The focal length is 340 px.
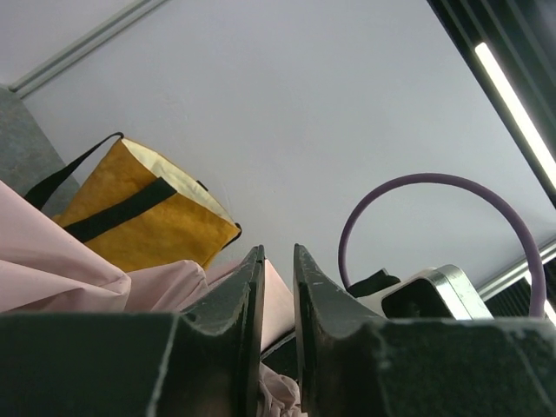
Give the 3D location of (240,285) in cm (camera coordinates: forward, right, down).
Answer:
(9.8, -1.2, 2.2)

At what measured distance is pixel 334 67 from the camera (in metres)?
0.817

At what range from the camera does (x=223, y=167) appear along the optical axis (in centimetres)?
82.4

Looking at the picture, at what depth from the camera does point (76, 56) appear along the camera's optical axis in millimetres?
792

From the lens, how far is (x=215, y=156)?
823 mm

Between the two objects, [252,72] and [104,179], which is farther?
[252,72]

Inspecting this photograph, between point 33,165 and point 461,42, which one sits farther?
point 461,42

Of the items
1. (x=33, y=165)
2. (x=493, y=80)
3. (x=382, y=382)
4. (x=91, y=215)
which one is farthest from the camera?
(x=493, y=80)

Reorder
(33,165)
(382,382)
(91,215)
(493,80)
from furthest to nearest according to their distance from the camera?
(493,80) → (33,165) → (91,215) → (382,382)

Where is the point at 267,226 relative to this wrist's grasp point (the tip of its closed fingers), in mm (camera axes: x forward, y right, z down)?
(681, -37, 21)

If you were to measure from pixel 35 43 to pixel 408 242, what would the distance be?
954 mm

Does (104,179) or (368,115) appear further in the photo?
(368,115)

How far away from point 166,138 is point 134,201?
1.282 feet

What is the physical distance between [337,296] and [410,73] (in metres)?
0.856

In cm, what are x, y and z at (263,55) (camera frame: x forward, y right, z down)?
(81.6, -4.7, -37.2)

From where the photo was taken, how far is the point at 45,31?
708 mm

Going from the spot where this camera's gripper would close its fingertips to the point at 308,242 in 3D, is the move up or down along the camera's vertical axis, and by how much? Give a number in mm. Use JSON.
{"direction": "down", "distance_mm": 62}

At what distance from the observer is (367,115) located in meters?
0.819

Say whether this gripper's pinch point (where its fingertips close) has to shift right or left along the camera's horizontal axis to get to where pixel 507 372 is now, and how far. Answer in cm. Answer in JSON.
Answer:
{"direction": "right", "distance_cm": 2.2}

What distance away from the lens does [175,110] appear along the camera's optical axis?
81.9 cm

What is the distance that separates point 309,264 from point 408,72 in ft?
2.728

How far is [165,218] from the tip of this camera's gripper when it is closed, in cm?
39.2

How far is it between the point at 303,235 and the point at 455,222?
14.90 inches

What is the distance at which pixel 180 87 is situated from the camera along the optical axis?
0.817 m

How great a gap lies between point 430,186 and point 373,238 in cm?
19.0

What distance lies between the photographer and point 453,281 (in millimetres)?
160

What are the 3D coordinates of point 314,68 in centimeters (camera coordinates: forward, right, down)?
(81.7, 7.6, -34.0)
